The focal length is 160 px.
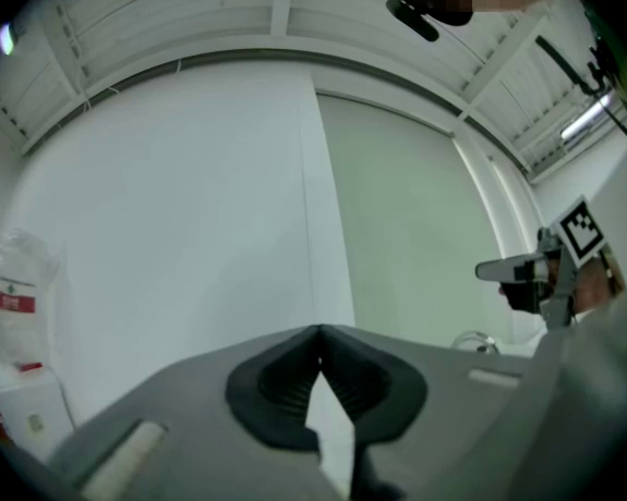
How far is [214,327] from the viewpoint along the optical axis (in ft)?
1.158

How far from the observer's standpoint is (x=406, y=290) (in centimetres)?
65.3

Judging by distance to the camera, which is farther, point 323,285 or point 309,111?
point 309,111

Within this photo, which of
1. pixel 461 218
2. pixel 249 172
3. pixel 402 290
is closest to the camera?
pixel 249 172

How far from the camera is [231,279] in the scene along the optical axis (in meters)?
0.399

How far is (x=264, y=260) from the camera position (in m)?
0.434

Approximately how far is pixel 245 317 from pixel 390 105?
1857mm

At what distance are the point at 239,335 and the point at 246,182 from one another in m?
0.456

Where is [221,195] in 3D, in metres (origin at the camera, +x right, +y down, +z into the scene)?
(-0.285, -0.171, 0.455)

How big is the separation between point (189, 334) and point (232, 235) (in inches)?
11.43

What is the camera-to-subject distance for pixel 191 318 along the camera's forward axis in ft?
1.130

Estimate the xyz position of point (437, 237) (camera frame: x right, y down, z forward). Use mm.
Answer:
(679, -65, 778)

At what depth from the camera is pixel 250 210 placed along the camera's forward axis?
46.5 cm

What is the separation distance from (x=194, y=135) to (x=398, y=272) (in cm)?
103.7

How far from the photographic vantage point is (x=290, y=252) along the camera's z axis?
1.507ft

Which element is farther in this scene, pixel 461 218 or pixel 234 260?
pixel 461 218

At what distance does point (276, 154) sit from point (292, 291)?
0.492m

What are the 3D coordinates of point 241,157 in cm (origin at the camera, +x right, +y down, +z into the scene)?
(-25.7, -33.5, 51.1)

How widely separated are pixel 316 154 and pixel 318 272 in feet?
1.529

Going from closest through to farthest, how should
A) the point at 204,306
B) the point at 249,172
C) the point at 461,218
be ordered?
the point at 204,306
the point at 249,172
the point at 461,218

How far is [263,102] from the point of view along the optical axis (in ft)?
2.072

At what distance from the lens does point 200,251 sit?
39.7 cm

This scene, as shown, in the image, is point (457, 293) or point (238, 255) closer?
point (238, 255)
